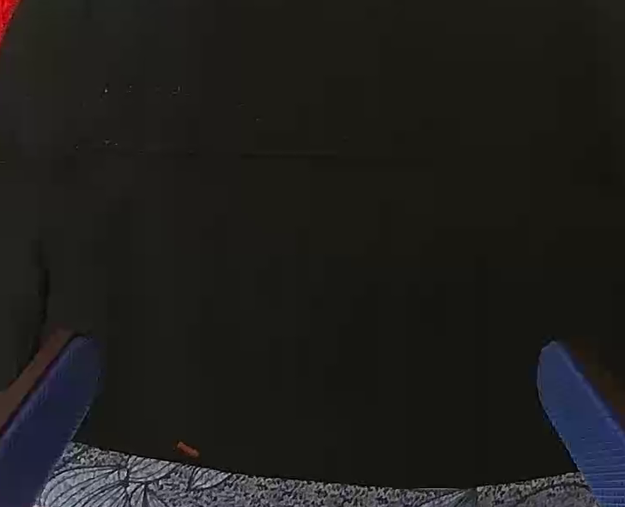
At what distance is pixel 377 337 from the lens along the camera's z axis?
0.682 ft

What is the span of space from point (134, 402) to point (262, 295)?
2.86 inches

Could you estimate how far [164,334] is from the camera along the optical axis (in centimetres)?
21.5

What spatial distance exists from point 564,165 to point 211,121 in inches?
6.04

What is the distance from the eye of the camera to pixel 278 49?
0.735ft

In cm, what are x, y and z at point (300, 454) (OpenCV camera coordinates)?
(-0.5, 8.1, 20.5)

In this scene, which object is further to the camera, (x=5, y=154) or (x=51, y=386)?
(x=5, y=154)

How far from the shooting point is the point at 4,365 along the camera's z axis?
217 millimetres

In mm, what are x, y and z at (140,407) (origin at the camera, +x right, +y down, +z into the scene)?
(-72, 67, 213)

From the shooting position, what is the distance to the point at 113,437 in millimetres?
213

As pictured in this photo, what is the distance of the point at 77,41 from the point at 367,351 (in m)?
0.20

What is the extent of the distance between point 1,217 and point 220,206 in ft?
0.37

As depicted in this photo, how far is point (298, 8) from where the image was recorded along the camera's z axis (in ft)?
0.74

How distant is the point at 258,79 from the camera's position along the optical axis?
22.4 cm

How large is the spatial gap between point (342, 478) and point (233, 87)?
0.17 meters

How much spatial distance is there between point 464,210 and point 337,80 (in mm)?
77

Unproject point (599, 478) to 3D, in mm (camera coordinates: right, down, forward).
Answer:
(54, 46, 87)

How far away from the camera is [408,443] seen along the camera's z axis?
202 millimetres

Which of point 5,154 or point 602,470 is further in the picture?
point 5,154

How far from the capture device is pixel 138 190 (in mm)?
224

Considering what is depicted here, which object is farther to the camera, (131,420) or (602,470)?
(131,420)
